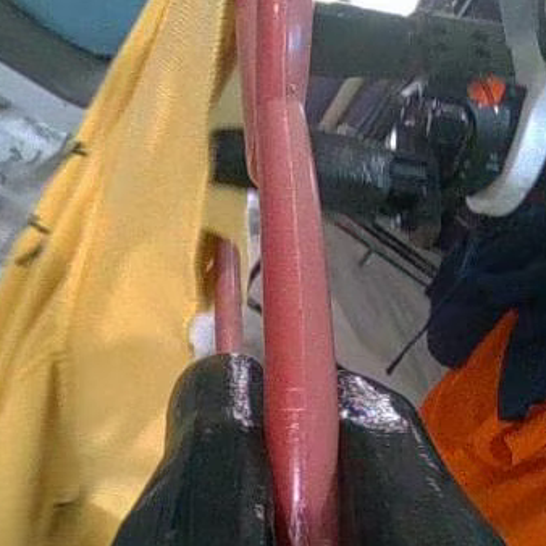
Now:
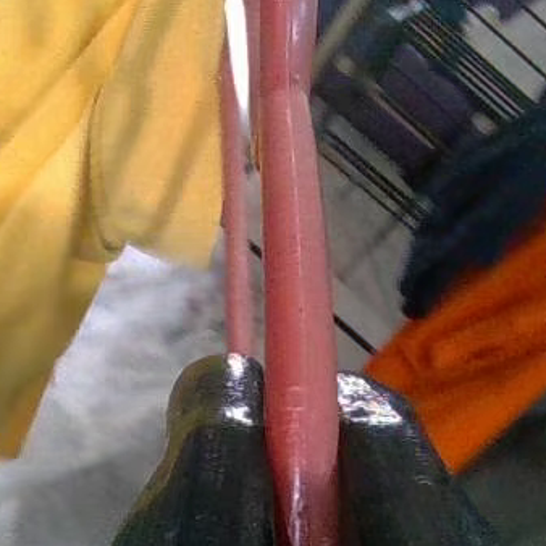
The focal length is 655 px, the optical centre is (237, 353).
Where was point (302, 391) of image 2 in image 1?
moved
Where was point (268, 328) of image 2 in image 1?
on the gripper
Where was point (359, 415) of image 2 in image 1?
on the gripper
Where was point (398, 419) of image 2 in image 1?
on the gripper
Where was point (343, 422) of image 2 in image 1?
on the gripper
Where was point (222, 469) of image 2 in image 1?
on the gripper
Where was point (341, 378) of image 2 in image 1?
on the gripper
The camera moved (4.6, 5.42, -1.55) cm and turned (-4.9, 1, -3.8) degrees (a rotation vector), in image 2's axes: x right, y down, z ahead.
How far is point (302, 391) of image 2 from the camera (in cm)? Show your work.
Match in image 1: it moved, so can't triangulate
Depth: about 7.5 cm
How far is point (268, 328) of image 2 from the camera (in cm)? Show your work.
Match in image 1: it moves with the camera, so can't triangulate
Depth: about 8.1 cm
